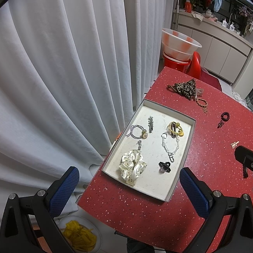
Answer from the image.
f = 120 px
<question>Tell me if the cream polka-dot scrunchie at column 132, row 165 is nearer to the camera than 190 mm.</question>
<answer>No.</answer>
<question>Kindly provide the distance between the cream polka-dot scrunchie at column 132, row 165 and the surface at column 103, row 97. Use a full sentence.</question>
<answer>The Euclidean distance from the cream polka-dot scrunchie at column 132, row 165 to the surface at column 103, row 97 measures 319 mm.</answer>
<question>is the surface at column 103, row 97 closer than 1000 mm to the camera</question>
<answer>Yes.</answer>
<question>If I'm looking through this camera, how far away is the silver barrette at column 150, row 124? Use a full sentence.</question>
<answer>From the lens, the silver barrette at column 150, row 124 is about 402 mm away.</answer>
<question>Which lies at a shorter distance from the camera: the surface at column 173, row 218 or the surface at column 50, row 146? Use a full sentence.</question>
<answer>Out of the surface at column 173, row 218 and the surface at column 50, row 146, closest to the camera is the surface at column 173, row 218.</answer>
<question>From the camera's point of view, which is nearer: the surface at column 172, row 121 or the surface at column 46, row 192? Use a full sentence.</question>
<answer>Between the surface at column 172, row 121 and the surface at column 46, row 192, the one closer to the camera is the surface at column 46, row 192.</answer>
